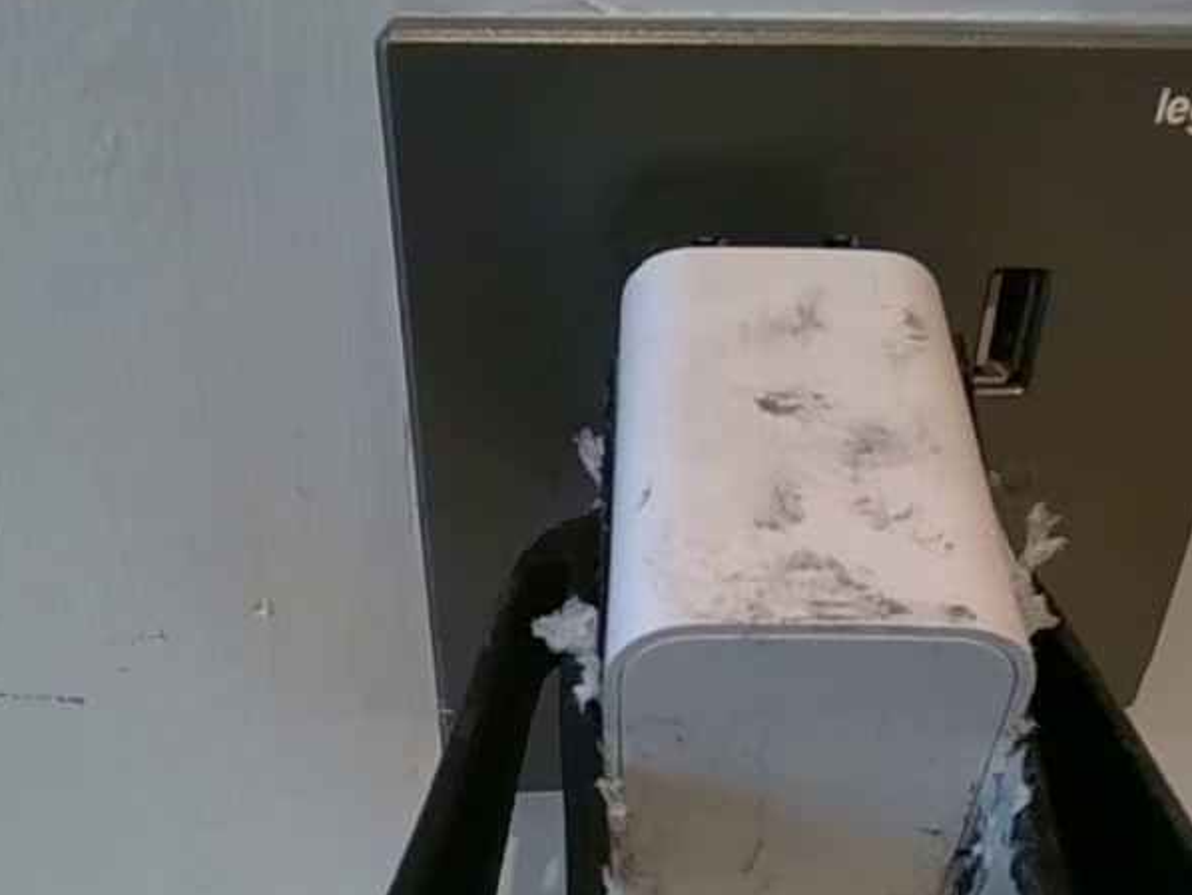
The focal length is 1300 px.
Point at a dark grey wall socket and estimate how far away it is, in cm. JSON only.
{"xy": [1069, 156], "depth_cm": 11.3}
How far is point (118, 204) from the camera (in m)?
0.120
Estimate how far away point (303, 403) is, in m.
0.132
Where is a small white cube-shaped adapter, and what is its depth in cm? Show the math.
Position in the image: (812, 600)
Edge pixels: (604, 631), (1025, 631)
Size in pixels = 1025 - 604 = 421 px
Physical size ≈ 2.8 cm
Distance = focal length * physical size / size in pixels = 1300 * 2.8 / 421 = 8.6 cm
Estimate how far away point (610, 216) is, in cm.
11.4
